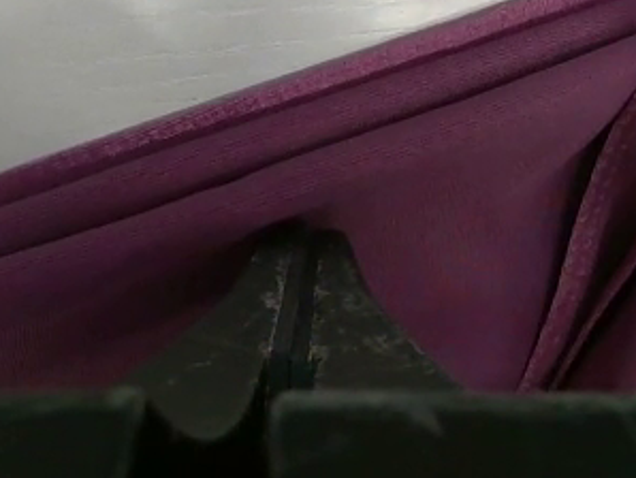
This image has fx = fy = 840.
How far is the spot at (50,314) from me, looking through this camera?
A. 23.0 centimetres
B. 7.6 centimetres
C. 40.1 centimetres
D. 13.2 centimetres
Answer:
D. 13.2 centimetres
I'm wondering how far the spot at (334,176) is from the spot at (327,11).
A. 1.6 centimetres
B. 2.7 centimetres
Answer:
B. 2.7 centimetres
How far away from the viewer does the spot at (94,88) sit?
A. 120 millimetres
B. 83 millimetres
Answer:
A. 120 millimetres
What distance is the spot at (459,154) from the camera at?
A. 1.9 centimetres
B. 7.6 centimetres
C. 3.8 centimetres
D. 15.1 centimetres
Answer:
D. 15.1 centimetres
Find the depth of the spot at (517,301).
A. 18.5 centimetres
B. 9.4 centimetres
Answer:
A. 18.5 centimetres
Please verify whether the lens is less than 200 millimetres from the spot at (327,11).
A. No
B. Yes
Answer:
B. Yes
